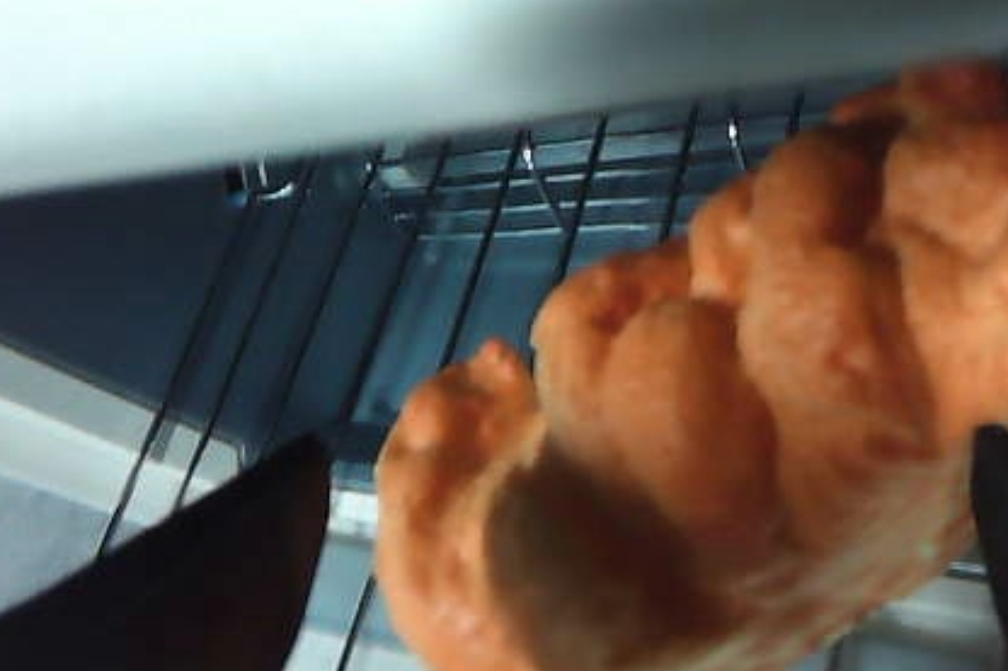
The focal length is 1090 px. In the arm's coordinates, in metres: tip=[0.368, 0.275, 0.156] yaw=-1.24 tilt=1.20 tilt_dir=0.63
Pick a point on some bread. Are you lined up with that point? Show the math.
Bread: at (776, 403)
Spot straight below the gripper: (658, 467)
Error right in the picture ≈ 0.014 m
Error up in the picture ≈ 0.005 m
Picture right, in the arm's axes = (cos(yaw), sin(yaw)) = (cos(-1.24), sin(-1.24)) = (0.325, -0.946)
Picture up, in the arm's axes = (-sin(yaw), cos(yaw)) = (0.946, 0.325)
Move = error right * picture right + error up * picture up = 0.014 * (0.325, -0.946) + 0.005 * (0.946, 0.325) = (0.009, -0.012) m
Goal = tip + move = (0.368, 0.275) + (0.009, -0.012) = (0.377, 0.263) m
Length of the move = sqrt(0.009^2 + (-0.012)^2) = 0.015 m
Lined up (within 0.02 m)? 0.015 < 0.02, so yes
